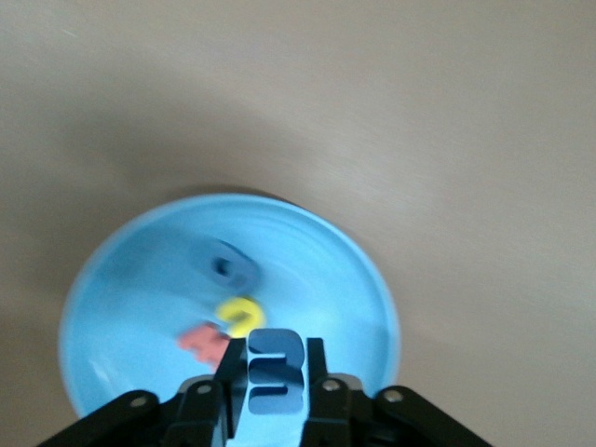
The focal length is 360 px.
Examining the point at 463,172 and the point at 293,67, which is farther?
the point at 463,172

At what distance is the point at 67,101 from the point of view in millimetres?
203

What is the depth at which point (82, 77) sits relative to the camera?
0.202 meters

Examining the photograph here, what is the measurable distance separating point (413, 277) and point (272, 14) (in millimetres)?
186

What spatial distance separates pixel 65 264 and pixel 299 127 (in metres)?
0.166

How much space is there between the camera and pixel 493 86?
227 mm

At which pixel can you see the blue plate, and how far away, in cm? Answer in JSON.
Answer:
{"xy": [353, 279], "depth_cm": 22.0}

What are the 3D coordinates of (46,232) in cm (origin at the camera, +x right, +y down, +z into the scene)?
(-15.3, 0.4, 21.4)

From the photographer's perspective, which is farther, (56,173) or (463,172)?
(463,172)

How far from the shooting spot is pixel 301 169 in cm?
22.4

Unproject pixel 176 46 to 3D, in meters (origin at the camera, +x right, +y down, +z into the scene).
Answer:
(-0.070, -0.102, 0.204)

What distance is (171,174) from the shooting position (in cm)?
21.6

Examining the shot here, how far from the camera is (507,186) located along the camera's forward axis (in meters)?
0.240

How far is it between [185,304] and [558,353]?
27.2cm

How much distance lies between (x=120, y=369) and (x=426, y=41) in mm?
277

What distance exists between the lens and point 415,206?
0.236m

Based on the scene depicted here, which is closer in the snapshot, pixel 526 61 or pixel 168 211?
pixel 168 211

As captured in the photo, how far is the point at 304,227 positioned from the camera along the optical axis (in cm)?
20.9
